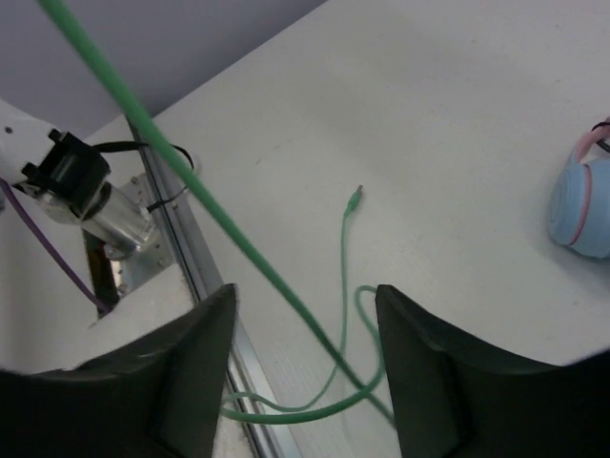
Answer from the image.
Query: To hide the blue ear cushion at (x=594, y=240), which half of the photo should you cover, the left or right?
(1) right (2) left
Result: (1) right
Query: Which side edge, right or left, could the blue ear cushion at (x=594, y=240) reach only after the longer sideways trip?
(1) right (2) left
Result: (2) left
